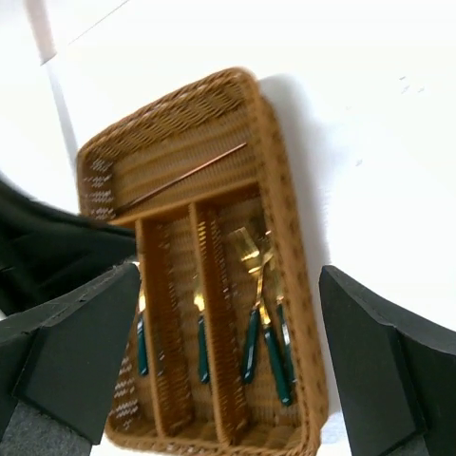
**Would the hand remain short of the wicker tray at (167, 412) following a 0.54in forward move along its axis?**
Yes

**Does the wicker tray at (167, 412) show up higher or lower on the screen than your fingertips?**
Lower

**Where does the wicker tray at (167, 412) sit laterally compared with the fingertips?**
3.1in to the left

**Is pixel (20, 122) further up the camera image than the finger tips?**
Yes

